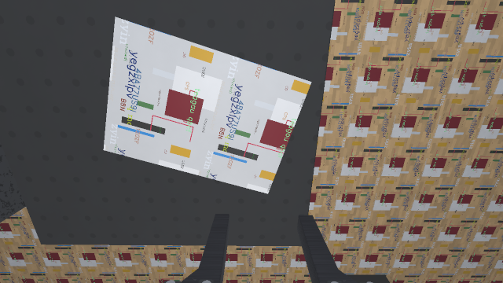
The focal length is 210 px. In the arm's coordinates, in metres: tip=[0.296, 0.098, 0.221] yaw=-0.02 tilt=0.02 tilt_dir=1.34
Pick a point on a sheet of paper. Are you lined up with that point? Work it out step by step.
Sheet of paper: pixel (198, 108)
Spot straight below the gripper: (255, 126)
Gap right in the picture: about -0.092 m
Gap up in the picture: about 0.029 m
Picture right, in the arm's axes = (cos(yaw), sin(yaw)) = (cos(-0.02), sin(-0.02)) = (1.000, -0.020)
Picture up, in the arm's axes = (-sin(yaw), cos(yaw)) = (0.020, 1.000)
Move = gap right * picture right + gap up * picture up = -0.092 * (1.000, -0.020) + 0.029 * (0.020, 1.000) = (-0.091, 0.031) m
Target = tip + move = (0.296, 0.098) + (-0.091, 0.031) = (0.205, 0.129) m
Length of the move = sqrt((-0.091)^2 + 0.031^2) = 0.096 m
Lined up (within 0.02 m)? 0.096 >= 0.02, so no
